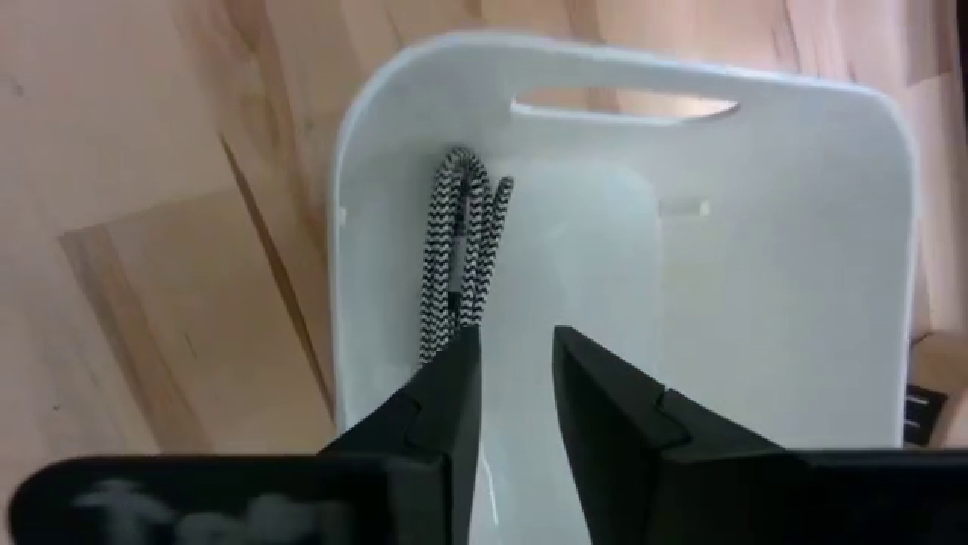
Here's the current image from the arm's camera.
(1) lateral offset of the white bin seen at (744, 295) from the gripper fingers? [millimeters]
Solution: It's 74 mm to the right.
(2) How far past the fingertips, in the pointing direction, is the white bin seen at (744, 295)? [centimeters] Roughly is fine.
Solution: 5 cm forward.
